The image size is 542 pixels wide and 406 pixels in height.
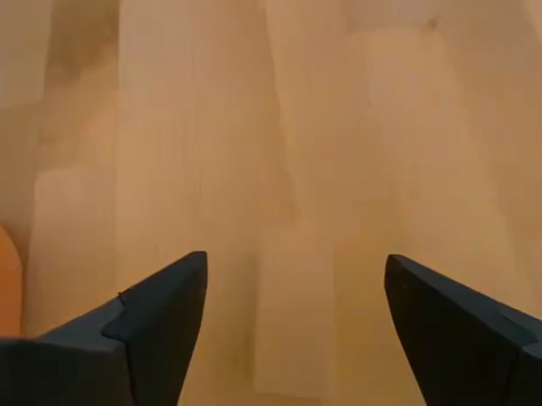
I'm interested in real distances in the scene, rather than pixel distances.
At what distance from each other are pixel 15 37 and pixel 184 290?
0.823 ft

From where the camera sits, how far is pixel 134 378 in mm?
61

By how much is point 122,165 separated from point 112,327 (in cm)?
14.5

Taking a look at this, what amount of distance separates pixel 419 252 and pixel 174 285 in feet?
0.38

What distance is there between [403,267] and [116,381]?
0.07m

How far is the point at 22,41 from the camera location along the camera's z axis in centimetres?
23.5

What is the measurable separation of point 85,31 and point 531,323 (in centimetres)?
26.9

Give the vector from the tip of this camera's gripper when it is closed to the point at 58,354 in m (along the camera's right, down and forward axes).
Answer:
(-0.033, -0.002, -0.067)

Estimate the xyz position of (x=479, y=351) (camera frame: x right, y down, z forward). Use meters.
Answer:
(0.038, 0.027, 0.066)

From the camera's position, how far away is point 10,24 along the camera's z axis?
24.2cm

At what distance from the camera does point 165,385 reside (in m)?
0.07

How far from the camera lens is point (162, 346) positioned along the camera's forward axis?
72 mm

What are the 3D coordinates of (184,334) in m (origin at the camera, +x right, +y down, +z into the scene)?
(-0.021, 0.031, 0.086)

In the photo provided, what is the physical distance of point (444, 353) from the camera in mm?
77

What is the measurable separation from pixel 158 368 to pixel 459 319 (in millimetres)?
60

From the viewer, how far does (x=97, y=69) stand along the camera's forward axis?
0.22 m

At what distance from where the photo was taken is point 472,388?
68 millimetres

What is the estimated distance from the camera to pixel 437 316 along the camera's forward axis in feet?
0.26

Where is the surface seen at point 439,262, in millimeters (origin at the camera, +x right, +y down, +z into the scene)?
(71, 25, 155)
